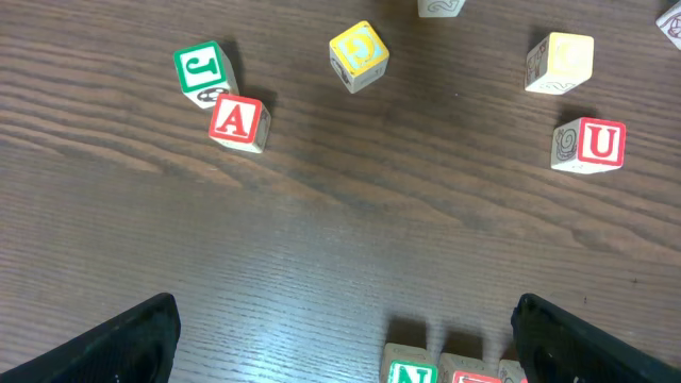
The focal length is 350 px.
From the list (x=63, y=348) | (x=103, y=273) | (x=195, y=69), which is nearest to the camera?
(x=63, y=348)

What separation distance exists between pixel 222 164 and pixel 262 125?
1.76 inches

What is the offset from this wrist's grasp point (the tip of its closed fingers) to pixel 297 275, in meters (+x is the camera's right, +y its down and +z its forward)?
(-0.032, 0.025, 0.150)

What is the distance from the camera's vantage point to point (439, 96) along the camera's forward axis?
0.255 meters

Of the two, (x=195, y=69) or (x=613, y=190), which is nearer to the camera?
(x=195, y=69)

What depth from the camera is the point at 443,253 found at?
0.808 feet

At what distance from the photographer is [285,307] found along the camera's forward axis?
244 millimetres

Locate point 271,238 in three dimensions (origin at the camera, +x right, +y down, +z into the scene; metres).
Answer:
(-0.051, 0.033, 0.248)

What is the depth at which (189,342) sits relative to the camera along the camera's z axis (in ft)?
0.795

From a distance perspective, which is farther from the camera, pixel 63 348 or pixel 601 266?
pixel 601 266

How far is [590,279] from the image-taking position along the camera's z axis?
244 millimetres

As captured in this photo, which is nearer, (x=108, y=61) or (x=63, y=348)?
(x=63, y=348)

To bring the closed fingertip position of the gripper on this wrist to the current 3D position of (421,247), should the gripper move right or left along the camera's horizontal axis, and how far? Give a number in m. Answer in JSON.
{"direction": "right", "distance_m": 0.057}

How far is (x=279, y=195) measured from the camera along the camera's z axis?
9.84 inches

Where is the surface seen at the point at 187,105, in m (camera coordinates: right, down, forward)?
(-0.116, -0.064, 0.255)

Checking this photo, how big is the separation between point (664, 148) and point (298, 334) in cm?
29.9

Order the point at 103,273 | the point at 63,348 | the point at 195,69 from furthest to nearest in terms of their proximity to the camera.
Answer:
1. the point at 103,273
2. the point at 195,69
3. the point at 63,348

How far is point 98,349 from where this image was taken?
0.220ft

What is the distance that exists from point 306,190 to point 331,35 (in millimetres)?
119

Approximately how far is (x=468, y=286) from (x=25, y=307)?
0.316m

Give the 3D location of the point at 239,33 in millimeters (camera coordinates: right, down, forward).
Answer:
(-78, -120, 259)

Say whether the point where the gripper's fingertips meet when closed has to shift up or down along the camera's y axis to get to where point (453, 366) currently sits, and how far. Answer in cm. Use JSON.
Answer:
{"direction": "down", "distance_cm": 7.7}

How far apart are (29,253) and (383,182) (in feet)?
0.857

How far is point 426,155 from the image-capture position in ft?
0.826

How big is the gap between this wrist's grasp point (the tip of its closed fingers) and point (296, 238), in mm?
156

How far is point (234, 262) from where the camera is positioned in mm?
246

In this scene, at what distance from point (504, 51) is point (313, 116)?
0.152 m
